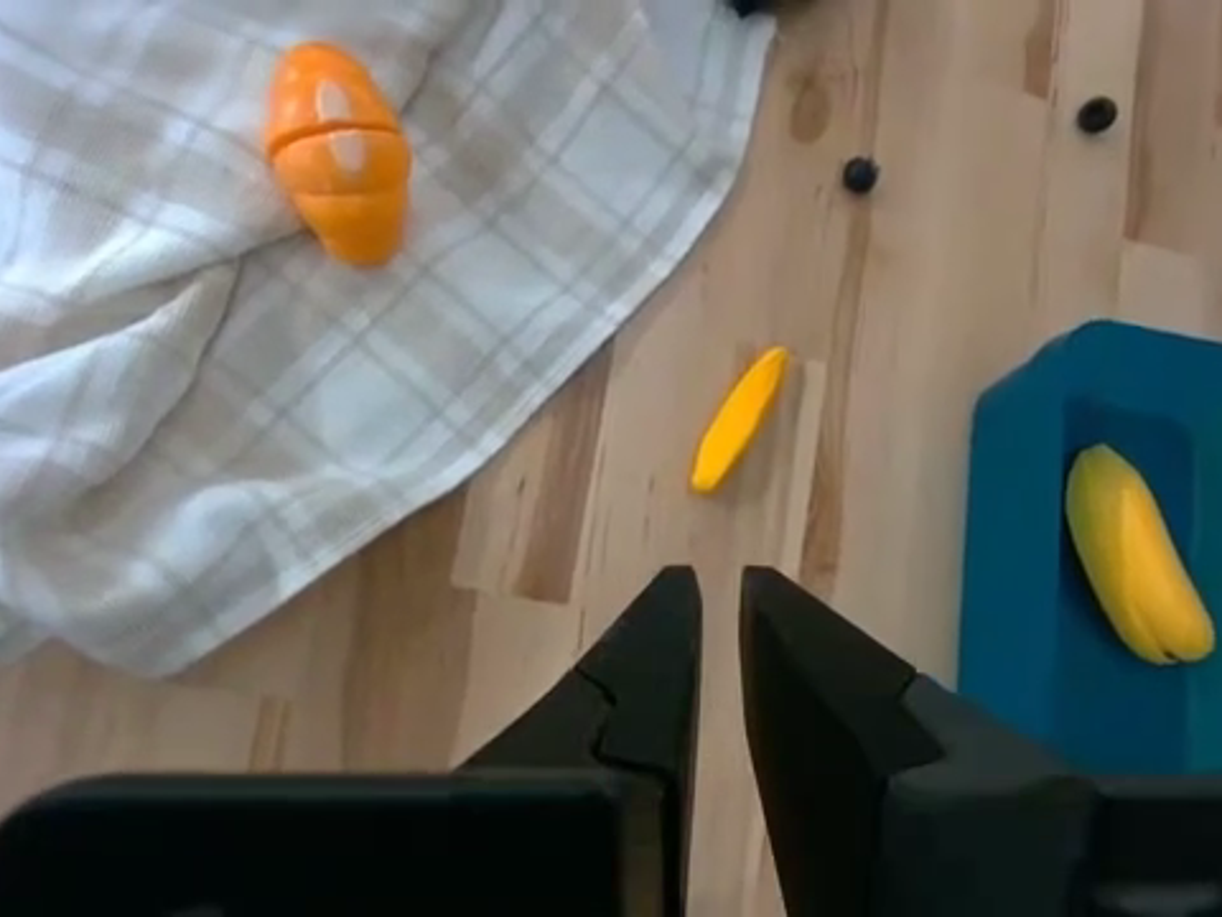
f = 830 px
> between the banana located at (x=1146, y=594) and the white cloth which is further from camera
the banana
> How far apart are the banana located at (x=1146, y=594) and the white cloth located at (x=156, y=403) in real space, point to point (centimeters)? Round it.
36 centimeters
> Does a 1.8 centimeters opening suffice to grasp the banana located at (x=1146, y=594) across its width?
nope
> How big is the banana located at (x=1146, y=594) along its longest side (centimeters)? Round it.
9 centimeters
